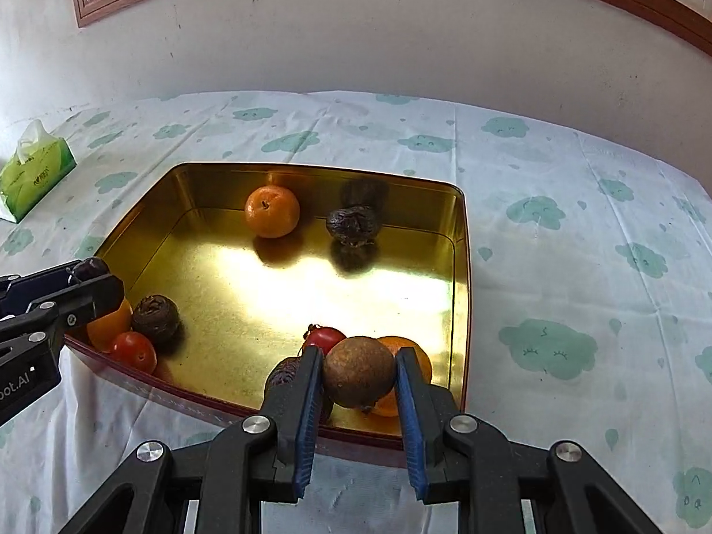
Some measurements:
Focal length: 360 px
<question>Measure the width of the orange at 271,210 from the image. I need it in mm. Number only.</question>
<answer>41</answer>
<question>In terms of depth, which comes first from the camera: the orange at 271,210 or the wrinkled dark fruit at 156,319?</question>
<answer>wrinkled dark fruit</answer>
